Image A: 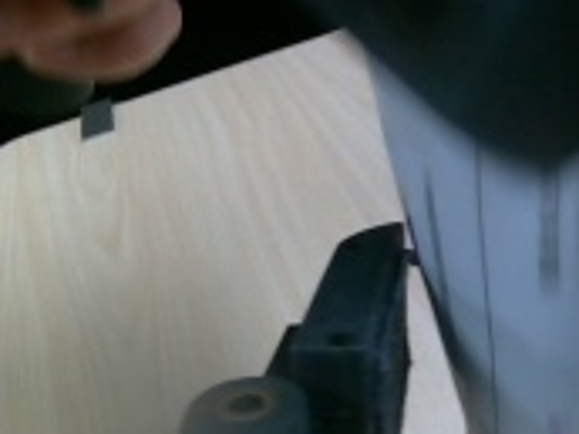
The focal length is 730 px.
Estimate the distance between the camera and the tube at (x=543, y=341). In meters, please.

0.073

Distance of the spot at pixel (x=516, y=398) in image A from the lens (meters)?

0.078

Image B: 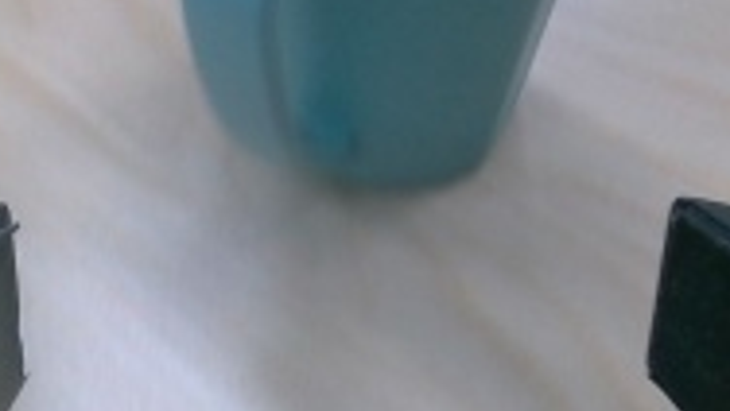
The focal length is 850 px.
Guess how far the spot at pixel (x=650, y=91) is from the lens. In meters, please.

0.232

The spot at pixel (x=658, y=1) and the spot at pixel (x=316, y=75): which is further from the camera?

spot at pixel (x=658, y=1)

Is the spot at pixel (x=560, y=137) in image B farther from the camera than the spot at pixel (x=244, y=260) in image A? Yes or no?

No.

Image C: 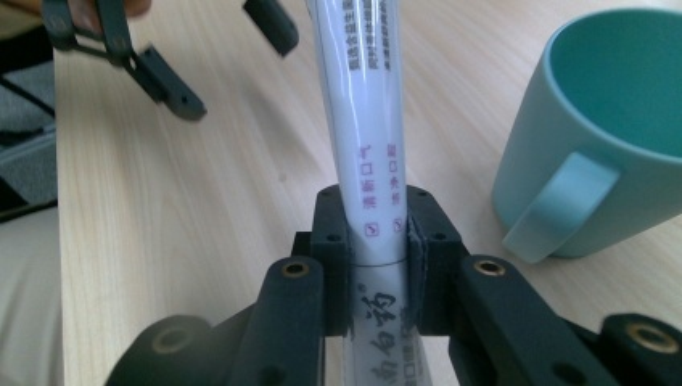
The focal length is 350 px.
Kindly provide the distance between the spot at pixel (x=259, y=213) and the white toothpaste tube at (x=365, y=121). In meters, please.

0.167

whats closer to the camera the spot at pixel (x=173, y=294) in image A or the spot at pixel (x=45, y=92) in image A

spot at pixel (x=45, y=92) in image A

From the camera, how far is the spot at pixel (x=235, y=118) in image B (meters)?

0.158

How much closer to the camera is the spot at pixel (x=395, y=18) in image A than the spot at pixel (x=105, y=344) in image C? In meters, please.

0.124

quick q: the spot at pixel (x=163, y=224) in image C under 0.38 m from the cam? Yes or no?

Yes.

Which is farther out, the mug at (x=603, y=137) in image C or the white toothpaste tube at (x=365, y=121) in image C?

mug

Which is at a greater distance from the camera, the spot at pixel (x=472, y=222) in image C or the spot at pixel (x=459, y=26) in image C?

spot at pixel (x=459, y=26) in image C

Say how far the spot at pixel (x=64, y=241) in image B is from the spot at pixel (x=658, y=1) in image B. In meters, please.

0.183

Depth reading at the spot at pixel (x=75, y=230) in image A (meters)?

0.433

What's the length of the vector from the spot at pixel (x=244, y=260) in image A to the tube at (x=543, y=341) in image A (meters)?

0.300

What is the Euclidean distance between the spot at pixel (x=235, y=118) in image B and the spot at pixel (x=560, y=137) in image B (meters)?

0.096

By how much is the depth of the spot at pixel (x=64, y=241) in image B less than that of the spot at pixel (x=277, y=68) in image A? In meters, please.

0.338

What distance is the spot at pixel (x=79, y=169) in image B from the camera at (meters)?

0.206

